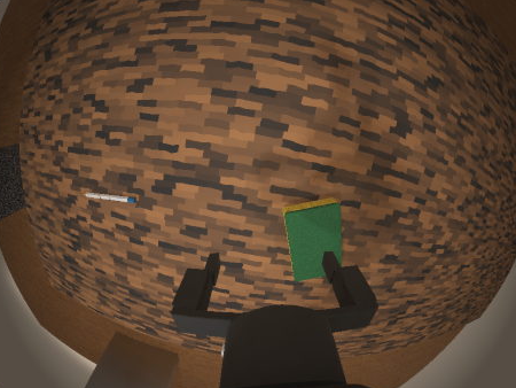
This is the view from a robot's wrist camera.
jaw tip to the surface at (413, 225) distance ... 29.2 centimeters
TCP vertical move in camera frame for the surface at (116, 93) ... up
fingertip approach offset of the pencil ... 12.1 centimeters
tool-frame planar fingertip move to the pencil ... left 24.8 centimeters; up 0.9 centimeters
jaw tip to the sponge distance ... 11.9 centimeters
